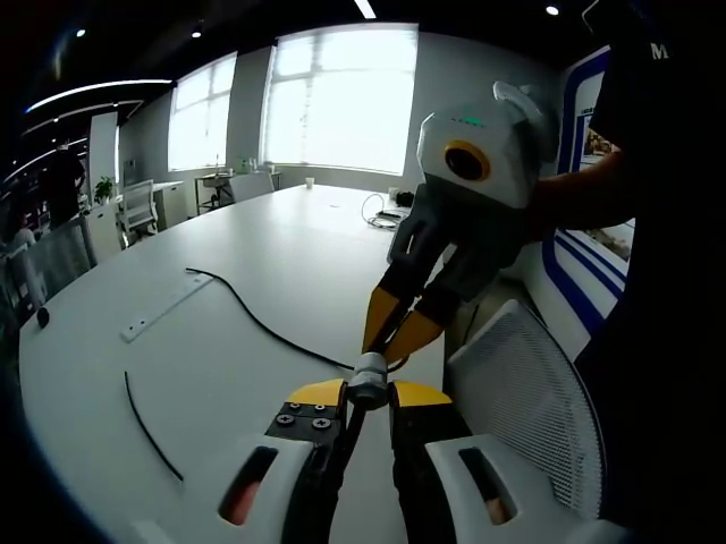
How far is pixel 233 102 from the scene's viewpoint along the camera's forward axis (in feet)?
7.404

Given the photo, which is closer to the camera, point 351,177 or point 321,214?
point 321,214

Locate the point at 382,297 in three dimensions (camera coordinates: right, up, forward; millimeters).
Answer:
(11, -16, 163)

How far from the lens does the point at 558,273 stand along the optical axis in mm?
1558

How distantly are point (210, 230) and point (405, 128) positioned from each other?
2032 mm

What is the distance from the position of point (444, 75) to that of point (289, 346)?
99.70 inches

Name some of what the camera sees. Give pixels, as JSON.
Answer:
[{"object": "small grey cable gland", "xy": [368, 380]}]

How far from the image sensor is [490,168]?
10.1 centimetres

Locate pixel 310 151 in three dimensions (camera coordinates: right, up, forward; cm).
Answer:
(-64.4, 139.2, 241.1)

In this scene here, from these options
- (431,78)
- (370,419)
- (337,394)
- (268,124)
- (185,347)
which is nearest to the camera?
(337,394)

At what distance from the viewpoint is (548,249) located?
5.782ft

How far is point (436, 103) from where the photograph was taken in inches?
70.07

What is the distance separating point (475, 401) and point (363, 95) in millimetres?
2664

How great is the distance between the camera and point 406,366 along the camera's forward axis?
1.246 feet

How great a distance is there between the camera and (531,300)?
6.659ft

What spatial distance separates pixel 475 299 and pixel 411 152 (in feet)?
7.557

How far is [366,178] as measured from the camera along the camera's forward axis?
2342mm

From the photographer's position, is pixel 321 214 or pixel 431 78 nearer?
pixel 321 214
